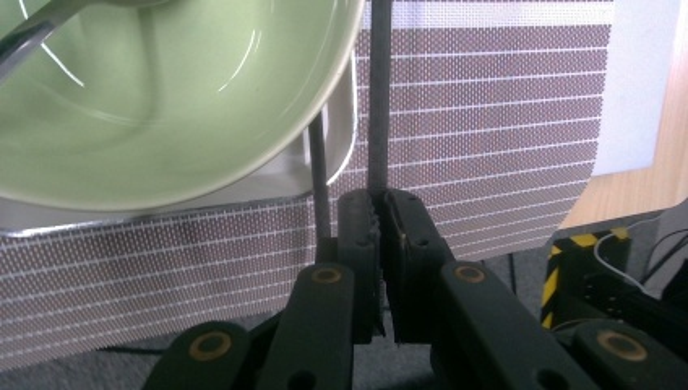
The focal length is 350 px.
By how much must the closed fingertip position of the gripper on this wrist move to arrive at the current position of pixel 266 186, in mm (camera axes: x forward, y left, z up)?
(39, 42, 11)

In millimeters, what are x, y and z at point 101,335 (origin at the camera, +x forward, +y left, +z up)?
(173, 120, -69)

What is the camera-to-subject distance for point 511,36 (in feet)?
0.58

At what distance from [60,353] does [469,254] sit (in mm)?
231

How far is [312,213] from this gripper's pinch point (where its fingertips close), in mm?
65

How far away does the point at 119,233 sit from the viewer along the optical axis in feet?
0.48

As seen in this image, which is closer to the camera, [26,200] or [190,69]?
[26,200]

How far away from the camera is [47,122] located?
105 millimetres

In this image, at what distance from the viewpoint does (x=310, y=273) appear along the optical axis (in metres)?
0.07

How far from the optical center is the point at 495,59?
0.585ft

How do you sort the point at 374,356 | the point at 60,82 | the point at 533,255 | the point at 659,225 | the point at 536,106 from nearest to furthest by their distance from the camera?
the point at 60,82 → the point at 536,106 → the point at 374,356 → the point at 533,255 → the point at 659,225

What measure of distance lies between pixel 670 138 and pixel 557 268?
1.07 m

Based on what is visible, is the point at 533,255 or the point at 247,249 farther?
the point at 533,255

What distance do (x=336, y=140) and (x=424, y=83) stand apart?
5.3cm

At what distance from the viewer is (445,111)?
17.7 centimetres

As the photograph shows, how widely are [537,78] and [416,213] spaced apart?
14.7 centimetres

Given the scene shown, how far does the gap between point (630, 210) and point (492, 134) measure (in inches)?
6.56

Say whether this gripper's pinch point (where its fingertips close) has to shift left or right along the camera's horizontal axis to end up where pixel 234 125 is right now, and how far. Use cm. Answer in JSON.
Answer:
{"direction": "left", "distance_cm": 4.5}

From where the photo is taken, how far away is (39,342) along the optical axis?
0.527 ft

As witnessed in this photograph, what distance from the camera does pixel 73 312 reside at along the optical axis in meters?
0.16

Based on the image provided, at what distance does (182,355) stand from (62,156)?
76 mm

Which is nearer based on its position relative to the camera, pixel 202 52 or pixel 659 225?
pixel 202 52

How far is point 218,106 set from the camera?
13.1 cm

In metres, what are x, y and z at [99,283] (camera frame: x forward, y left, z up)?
(0.154, 0.108, -0.039)

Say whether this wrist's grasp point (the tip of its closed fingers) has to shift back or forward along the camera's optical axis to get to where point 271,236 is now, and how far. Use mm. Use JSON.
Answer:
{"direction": "forward", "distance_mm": 58}

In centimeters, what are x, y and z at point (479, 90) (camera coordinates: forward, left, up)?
(18.0, -6.9, 5.4)

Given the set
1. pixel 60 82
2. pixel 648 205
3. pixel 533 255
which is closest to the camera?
pixel 60 82
